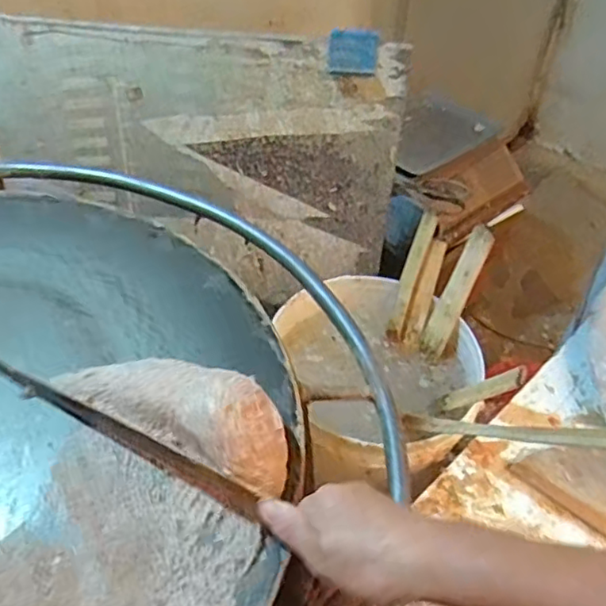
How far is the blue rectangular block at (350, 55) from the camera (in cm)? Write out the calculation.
Endpoints: (327, 52), (378, 52)
Physical size ≈ 6.9 cm
Size in pixels = 378 - 327 = 51 px
Focal length ≈ 620 px
Distance from the camera = focal length · physical size / size in pixels = 620 · 6.9 / 51 = 83.9 cm
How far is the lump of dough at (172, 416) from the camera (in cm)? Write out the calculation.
Endpoints: (54, 377), (281, 495)
Physical size ≈ 19.9 cm
Size in pixels = √((281 - 54)² + (495 - 377)²) = 256 px
Distance from the camera = focal length · physical size / size in pixels = 620 · 19.9 / 256 = 48.2 cm
